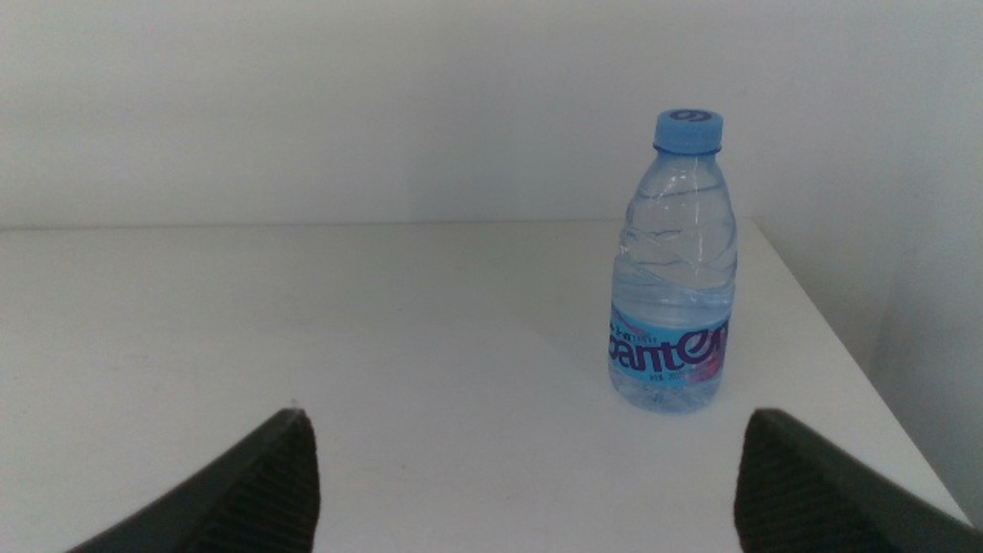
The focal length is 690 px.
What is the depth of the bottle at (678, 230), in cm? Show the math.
True size ≈ 16.6 cm
Endpoints: (659, 410), (691, 109)
Size in the image = √((691 − 659)² + (410 − 109)²) = 303 px
Distance = focal length × true size / size in the image = 690 × 16.6 / 303 = 37.8 cm
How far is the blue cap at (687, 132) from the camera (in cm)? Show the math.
True size ≈ 3.0 cm
Endpoints: (656, 132), (721, 132)
Size in the image = 721 − 656 = 65 px
Distance = focal length × true size / size in the image = 690 × 3.0 / 65 = 31.8 cm
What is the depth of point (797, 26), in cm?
55.6
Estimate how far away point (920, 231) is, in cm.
60.8
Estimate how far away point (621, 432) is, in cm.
38.7
